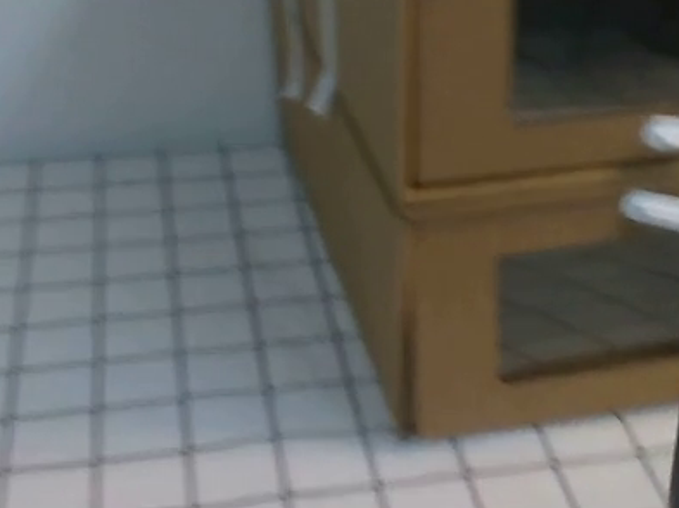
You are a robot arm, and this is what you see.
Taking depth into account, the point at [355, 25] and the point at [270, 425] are two hundred twenty-two millimetres apart.
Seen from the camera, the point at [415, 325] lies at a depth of five hundred thirty-four millimetres.
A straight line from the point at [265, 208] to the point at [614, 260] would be two hundred ninety-nine millimetres long.
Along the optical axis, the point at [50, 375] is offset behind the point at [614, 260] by eighty-four millimetres.
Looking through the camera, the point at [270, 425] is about five hundred eighty-three millimetres away.
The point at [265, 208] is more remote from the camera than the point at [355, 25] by two hundred twenty-three millimetres.
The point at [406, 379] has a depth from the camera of five hundred fifty-three millimetres.
